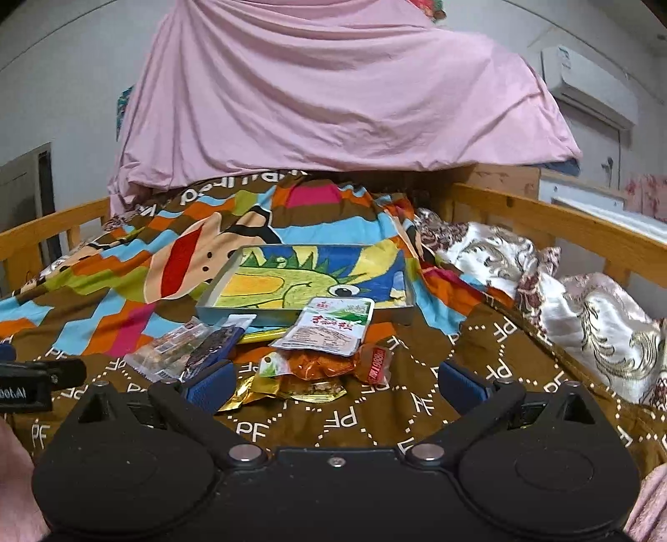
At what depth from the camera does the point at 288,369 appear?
33.9 cm

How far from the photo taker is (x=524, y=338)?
33.1cm

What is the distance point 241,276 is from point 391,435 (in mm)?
477

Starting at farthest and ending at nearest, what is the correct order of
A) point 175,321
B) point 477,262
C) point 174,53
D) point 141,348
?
point 174,53 → point 477,262 → point 175,321 → point 141,348

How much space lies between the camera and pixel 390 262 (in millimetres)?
645

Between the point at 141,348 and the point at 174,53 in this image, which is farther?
the point at 174,53

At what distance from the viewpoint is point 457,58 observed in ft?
2.280

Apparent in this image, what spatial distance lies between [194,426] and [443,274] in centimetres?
51.0

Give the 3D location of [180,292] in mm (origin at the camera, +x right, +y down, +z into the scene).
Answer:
(-309, 9, 561)

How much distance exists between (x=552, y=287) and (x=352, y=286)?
362mm

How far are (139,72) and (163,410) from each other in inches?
52.75

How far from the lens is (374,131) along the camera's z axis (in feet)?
2.654

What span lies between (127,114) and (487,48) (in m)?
1.276

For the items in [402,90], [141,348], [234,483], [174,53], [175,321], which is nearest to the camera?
[234,483]

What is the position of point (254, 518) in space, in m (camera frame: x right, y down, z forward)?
(-0.013, 0.037, 0.038)

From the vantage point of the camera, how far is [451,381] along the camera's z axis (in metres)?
0.115

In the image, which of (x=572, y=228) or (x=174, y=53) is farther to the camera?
(x=174, y=53)

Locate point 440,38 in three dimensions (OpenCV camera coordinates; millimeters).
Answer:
(317, -769, 690)

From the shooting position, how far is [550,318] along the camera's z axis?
0.341 meters

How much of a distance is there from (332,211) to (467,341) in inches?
20.54

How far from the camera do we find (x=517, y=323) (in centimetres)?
34.8

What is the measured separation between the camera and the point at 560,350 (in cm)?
28.9

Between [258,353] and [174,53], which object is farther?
[174,53]
